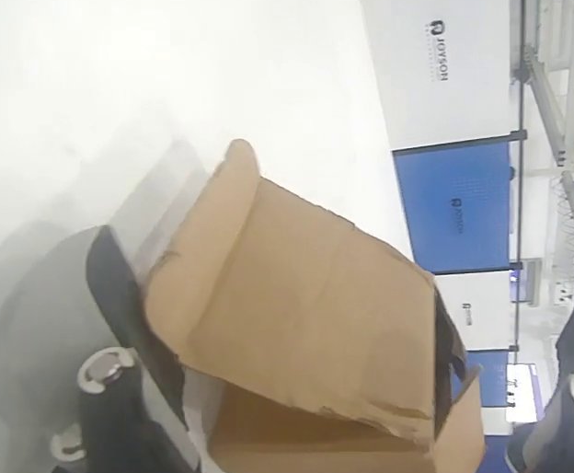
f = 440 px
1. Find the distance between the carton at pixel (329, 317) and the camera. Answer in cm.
roughly 13.8 centimetres
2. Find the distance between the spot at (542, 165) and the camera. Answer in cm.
roughly 583.1 centimetres
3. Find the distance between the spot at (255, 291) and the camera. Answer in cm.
roughly 13.5 centimetres
